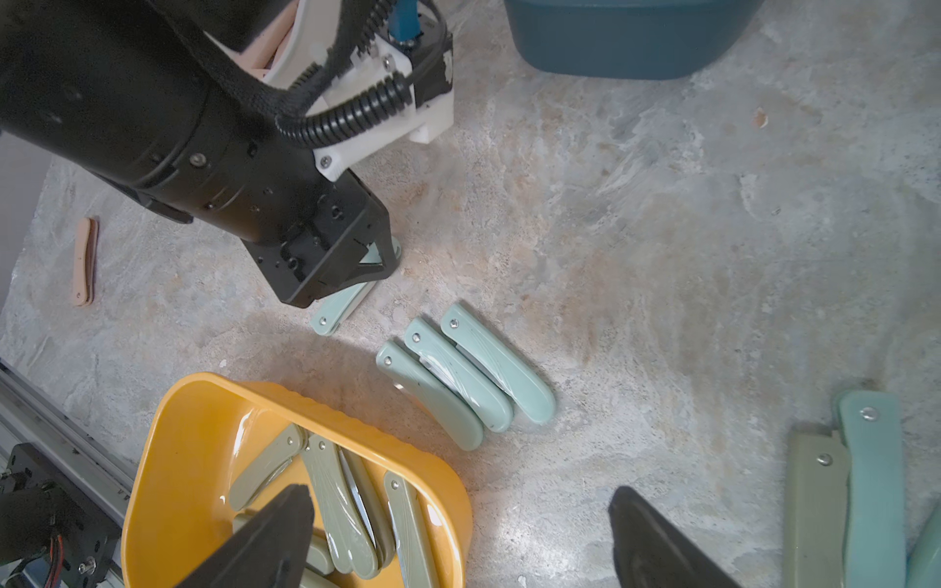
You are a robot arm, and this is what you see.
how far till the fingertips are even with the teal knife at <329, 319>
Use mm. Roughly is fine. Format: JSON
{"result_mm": 184}

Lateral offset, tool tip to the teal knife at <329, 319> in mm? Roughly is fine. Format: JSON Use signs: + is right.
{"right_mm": -112}

